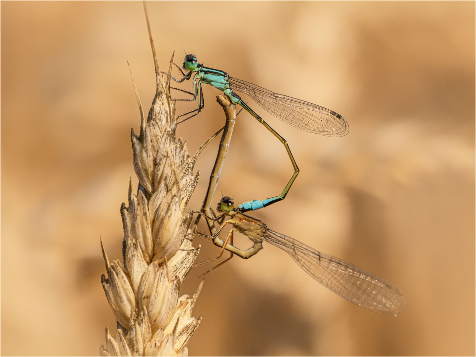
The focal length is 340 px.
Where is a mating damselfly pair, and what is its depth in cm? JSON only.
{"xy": [257, 230], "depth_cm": 4.3}
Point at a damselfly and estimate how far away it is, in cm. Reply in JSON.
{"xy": [310, 262], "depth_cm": 4.6}
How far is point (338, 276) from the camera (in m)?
0.046
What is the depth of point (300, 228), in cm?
6.3
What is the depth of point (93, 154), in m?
0.058
